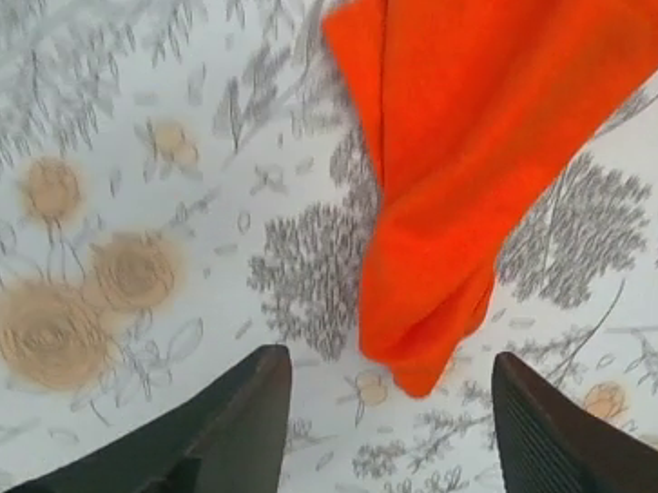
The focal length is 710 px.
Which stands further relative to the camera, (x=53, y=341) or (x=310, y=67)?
(x=53, y=341)

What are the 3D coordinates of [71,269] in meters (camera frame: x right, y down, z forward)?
(-0.091, 0.008, 0.260)

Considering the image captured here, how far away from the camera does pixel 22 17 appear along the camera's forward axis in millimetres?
231

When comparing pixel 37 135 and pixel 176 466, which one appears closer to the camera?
pixel 176 466

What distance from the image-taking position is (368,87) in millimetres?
227

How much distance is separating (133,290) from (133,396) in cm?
4.4

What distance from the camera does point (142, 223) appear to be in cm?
25.3

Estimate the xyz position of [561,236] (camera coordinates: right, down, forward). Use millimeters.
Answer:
(84, -4, 251)

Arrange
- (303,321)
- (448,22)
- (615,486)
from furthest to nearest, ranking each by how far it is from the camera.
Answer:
(303,321) > (448,22) > (615,486)

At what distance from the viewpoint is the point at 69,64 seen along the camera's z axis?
0.773 ft

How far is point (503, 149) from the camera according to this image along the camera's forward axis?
21.4 cm

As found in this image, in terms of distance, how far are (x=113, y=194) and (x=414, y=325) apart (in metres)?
0.112

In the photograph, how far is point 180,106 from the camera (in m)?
0.239

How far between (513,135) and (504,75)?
18 mm

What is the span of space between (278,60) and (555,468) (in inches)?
6.97

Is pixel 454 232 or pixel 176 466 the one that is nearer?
pixel 176 466

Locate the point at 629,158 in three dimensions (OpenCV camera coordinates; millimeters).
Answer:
(105, -31, 241)

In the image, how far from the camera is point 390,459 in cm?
28.6

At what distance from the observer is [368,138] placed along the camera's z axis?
23.4 centimetres

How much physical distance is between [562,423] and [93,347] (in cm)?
21.2

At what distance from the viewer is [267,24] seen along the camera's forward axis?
0.230 m

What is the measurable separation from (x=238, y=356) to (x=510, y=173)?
0.402ft

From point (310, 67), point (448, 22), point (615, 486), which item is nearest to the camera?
point (615, 486)
